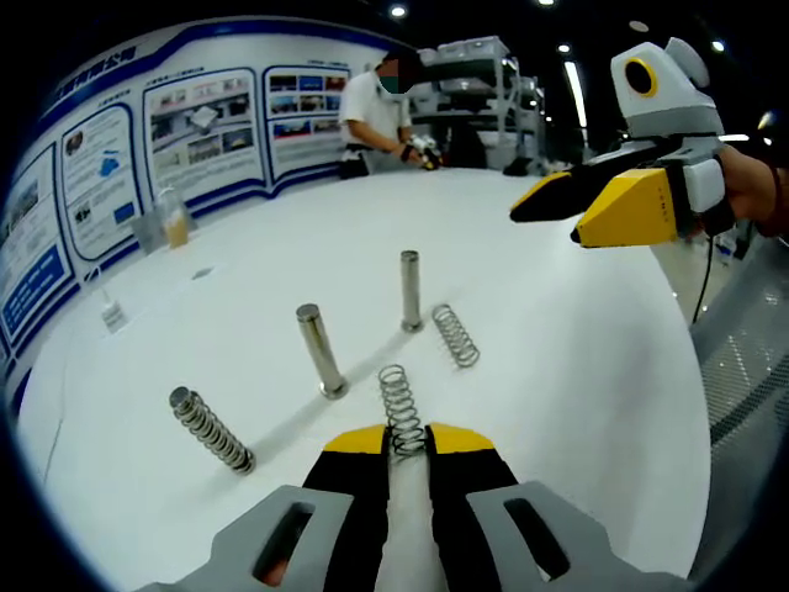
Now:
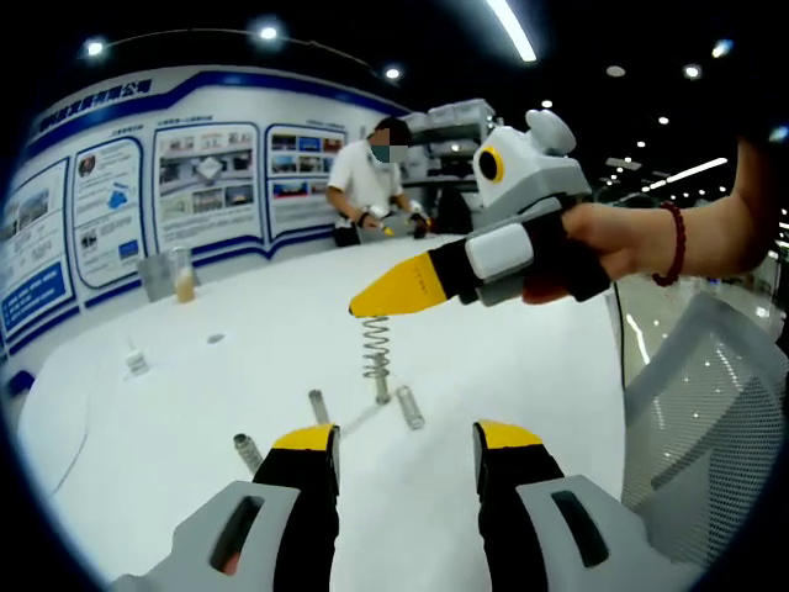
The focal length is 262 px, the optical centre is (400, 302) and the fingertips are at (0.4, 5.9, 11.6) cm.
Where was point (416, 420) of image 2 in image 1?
[467, 353]
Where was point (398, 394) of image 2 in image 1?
[435, 316]
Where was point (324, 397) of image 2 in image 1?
[322, 317]
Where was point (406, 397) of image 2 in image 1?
[447, 321]
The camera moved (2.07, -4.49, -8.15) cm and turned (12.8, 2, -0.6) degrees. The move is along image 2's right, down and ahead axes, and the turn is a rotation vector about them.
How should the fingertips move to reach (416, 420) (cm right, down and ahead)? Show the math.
In image 1: (467, 353)
Lens distortion: small
Corrected for the turn = (467, 353) rotated by (-12.8, -2, 0.6) degrees = (461, 418)
Disparity in x = 461 - 416 = 45 px
Pixels from centre = 461 - 400 = 61 px
Depth = (focal length * move right - pixels from centre * move ahead) / disparity = (262 * 2.07 - 61 * (-8.15)) / 45 = (542.34 - (-497.15)) / 45 = 1039.49 / 45 = 23.1 cm
Right of the camera: about 1.5 cm
Down from the camera: about 11.2 cm
From the fingertips = (right, down, depth) - fingertips = (1.5, 11.2, 23.1) - (0.4, 5.9, 11.6) = (1.1, 5.3, 11.5) cm
Between the fingers? no
